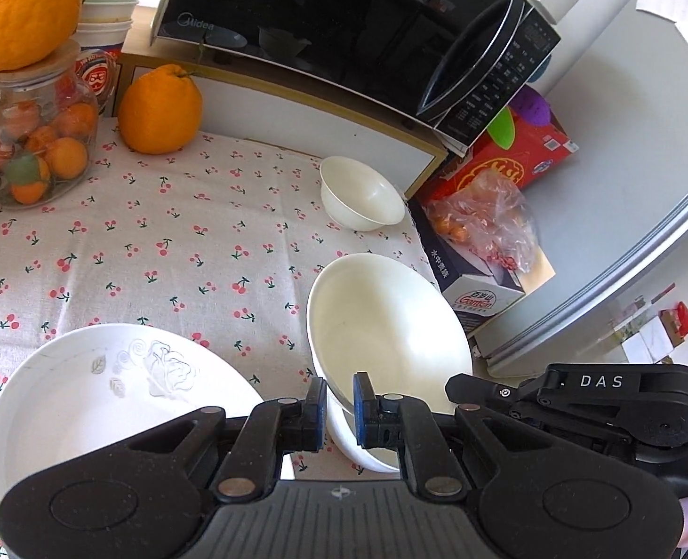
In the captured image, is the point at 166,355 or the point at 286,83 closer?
the point at 166,355

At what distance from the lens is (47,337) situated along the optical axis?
172 millimetres

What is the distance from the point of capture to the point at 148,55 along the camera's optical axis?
0.300m

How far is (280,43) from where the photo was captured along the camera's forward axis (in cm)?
30.5

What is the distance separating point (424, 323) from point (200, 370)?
0.143 meters

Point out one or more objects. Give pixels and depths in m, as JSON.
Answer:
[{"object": "small bowl", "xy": [361, 195], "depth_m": 0.439}, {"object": "large bowl", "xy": [389, 331], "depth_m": 0.219}, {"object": "microwave", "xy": [342, 44], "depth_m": 0.324}, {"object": "wide shallow plate", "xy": [107, 397], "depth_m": 0.165}, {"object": "wooden shelf", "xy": [295, 96], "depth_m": 0.408}]

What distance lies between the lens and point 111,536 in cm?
3.5

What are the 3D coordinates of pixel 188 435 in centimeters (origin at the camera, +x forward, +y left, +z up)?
(7.3, 3.8, -3.7)

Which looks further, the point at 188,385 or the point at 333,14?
the point at 333,14

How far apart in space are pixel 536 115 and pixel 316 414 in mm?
544

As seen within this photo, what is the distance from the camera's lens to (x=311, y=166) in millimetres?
452

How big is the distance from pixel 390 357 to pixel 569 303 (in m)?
0.667

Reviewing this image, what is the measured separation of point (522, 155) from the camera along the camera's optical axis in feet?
2.059

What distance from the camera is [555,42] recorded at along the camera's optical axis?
327 millimetres

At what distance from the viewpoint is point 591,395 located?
0.115 m

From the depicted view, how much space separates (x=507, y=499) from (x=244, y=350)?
0.753 feet

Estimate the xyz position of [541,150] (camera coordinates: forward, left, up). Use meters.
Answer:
(0.615, -0.413, 0.276)

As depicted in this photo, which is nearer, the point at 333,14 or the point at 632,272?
the point at 333,14
